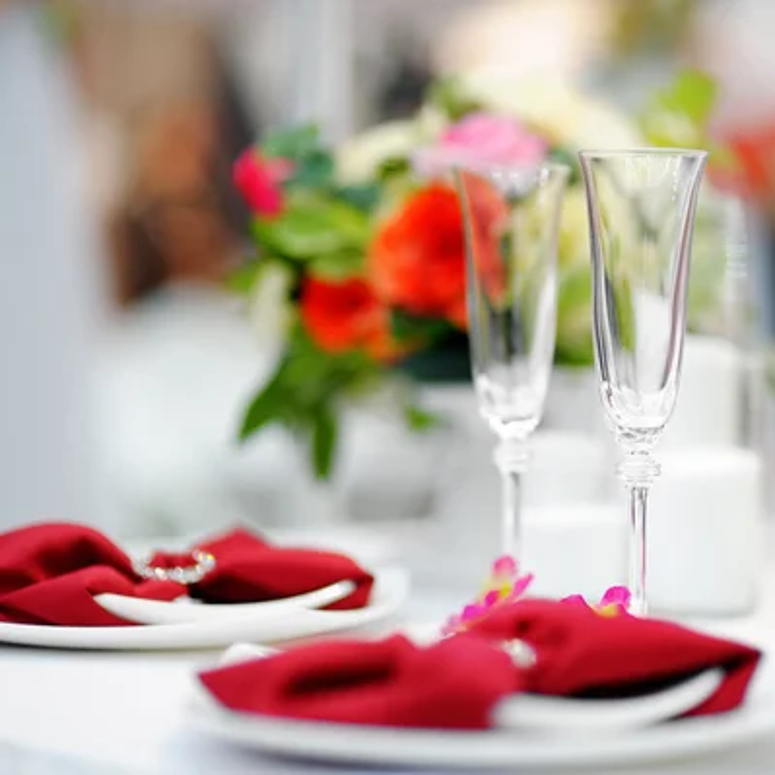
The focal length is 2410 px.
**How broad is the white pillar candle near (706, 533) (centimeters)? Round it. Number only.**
6

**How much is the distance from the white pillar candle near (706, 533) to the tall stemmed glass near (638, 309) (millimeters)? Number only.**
262

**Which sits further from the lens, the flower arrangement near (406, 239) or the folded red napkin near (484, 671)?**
flower arrangement

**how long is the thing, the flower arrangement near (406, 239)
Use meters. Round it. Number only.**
0.36

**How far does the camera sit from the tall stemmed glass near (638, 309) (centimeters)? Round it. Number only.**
106

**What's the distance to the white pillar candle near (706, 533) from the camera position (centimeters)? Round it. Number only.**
130

